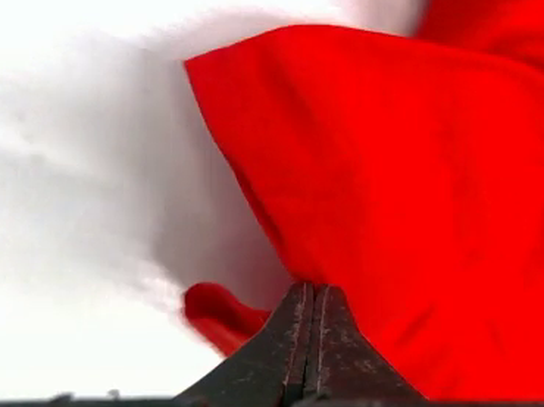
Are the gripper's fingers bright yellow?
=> No, the gripper's fingers are dark, nearly black.
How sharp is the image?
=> Rather soft and blurry
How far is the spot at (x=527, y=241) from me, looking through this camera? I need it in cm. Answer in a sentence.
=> From the lens, the spot at (x=527, y=241) is about 25.4 cm away.
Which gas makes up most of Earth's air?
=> Nitrogen
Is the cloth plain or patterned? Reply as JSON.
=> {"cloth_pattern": "plain"}
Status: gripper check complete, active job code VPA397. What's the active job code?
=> VPA397
